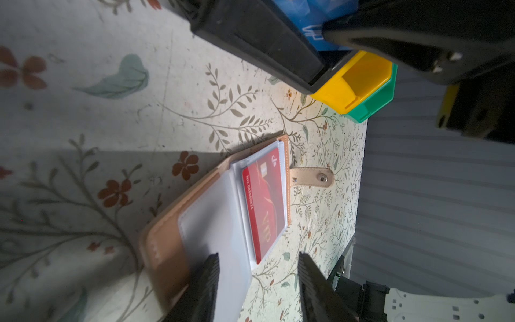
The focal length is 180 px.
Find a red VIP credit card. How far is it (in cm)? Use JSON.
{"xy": [261, 173], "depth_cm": 14.8}
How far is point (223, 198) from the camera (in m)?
0.120
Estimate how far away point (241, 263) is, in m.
0.140
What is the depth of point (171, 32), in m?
0.092
